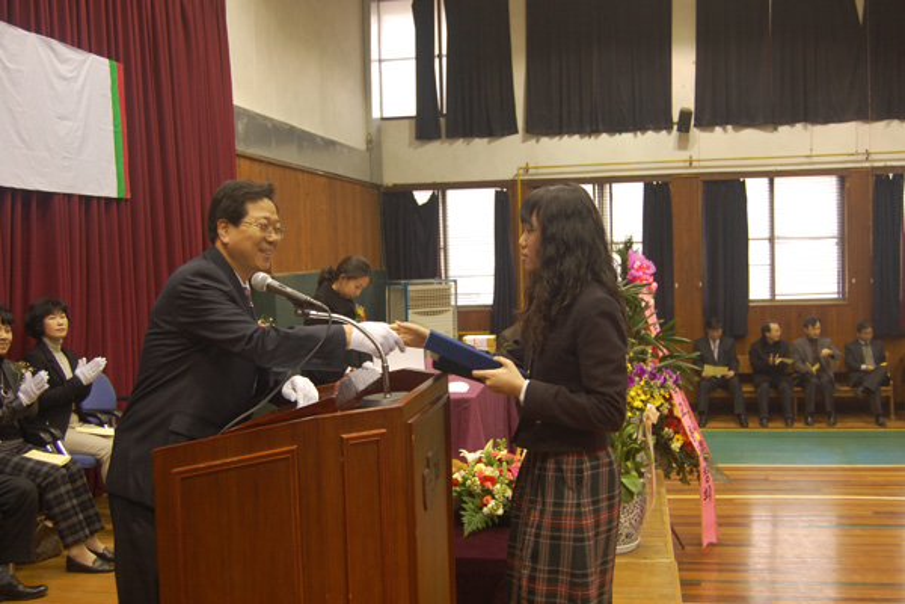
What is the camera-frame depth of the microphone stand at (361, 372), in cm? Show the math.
Edges: (332, 312), (370, 406)
Real size across the line of sight ~ 21.9 cm
Apparent size = sqrt((370 - 332)**2 + (406 - 312)**2) = 101 px
Focal length ~ 830 px
Distance = focal length * real size / apparent size = 830 * 21.9 / 101 = 180.0 cm
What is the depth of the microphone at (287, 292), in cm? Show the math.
Edges: (252, 276), (323, 312)
Real size across the line of sight ~ 17.2 cm
Apparent size = sqrt((323 - 252)**2 + (312 - 276)**2) = 80 px
Distance = focal length * real size / apparent size = 830 * 17.2 / 80 = 178.4 cm
